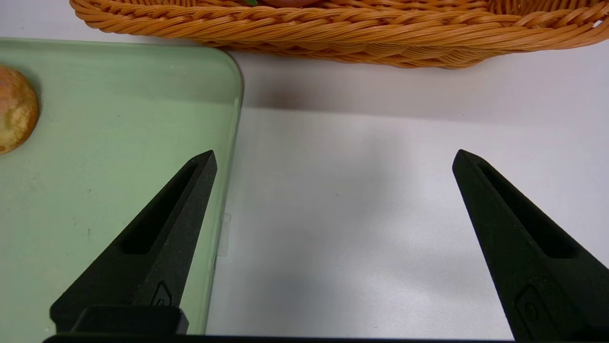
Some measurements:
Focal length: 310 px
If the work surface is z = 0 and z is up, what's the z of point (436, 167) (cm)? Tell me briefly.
Its height is 0.0 cm.

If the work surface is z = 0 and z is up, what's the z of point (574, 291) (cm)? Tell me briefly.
It's 15.4 cm up.

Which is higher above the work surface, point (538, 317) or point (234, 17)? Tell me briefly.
Point (538, 317) is higher.

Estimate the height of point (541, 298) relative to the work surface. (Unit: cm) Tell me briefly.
Its height is 14.7 cm.

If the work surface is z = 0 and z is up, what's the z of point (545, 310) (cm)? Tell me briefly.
Its height is 14.8 cm.

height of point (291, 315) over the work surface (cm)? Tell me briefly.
It's 0.0 cm up.

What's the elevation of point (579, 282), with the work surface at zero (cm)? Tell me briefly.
Its height is 15.2 cm.

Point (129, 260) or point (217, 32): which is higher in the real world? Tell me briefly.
Point (129, 260) is higher.

